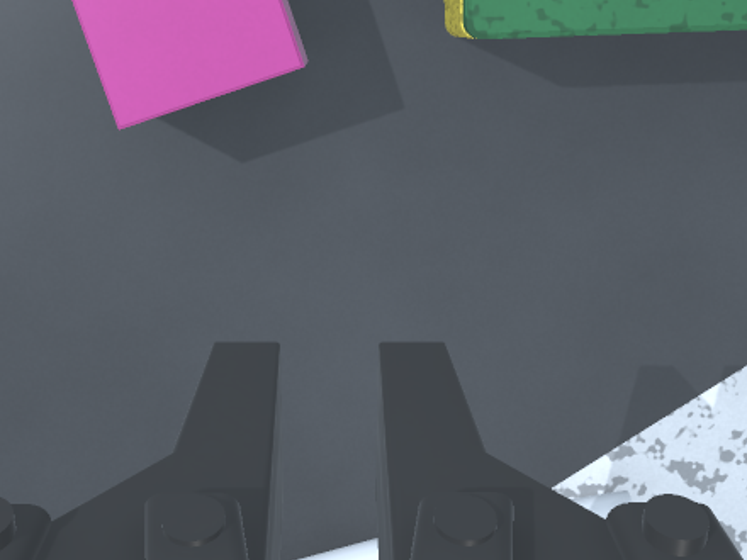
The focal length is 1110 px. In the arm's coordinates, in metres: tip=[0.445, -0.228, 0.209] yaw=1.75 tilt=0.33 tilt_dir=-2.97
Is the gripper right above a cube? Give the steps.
Cube: at (180, 2)
Going straight down, the gripper lands at: (328, 217)
Gap right in the picture ≈ -0.025 m
Gap up in the picture ≈ 0.042 m
Picture right, in the arm's axes = (cos(yaw), sin(yaw)) = (cos(1.75), sin(1.75)) = (-0.178, 0.984)
Picture up, in the arm's axes = (-sin(yaw), cos(yaw)) = (-0.984, -0.178)
Move = gap right × picture right + gap up × picture up = -0.025 × (-0.178, 0.984) + 0.042 × (-0.984, -0.178) = (-0.037, -0.032) m
Goal = tip + move = (0.445, -0.228) + (-0.037, -0.032) = (0.408, -0.260) m
Distance to move = √((-0.037)² + (-0.032)²) = 0.049 m
Lined up (within 0.02 m)? 0.049 ≥ 0.02, so no
